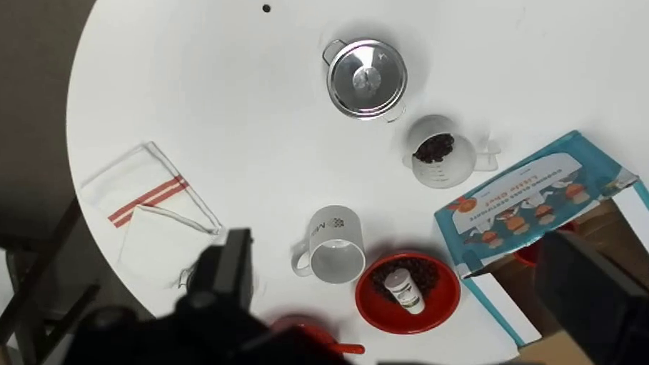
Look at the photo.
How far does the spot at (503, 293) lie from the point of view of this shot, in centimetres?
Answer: 70.4
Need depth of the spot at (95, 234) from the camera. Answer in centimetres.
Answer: 86.7
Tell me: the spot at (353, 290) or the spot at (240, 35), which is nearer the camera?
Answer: spot at (240, 35)
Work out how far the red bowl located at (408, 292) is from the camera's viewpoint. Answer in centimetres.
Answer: 85.6
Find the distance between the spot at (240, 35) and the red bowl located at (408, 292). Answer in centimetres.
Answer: 47.6
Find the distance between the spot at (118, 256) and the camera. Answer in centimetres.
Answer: 88.4
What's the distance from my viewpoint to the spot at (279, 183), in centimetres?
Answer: 82.1
